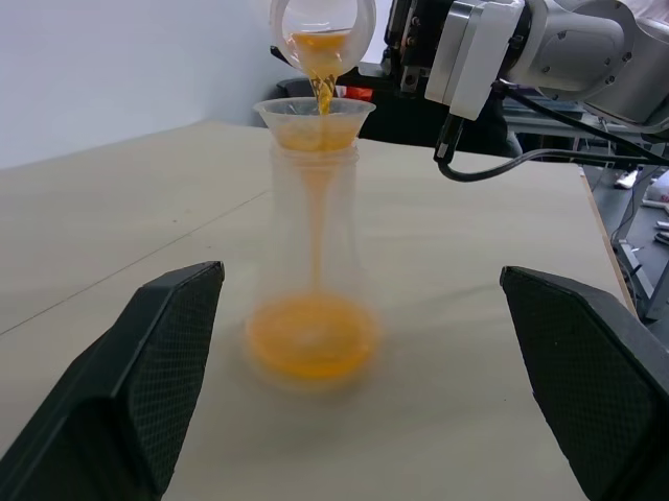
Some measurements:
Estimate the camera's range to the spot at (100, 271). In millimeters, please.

331

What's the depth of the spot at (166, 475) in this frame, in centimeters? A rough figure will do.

7

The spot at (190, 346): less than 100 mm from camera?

Yes

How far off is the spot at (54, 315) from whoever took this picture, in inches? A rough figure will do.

11

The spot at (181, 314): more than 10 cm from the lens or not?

No

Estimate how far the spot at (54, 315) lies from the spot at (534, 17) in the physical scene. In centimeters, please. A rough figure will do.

35

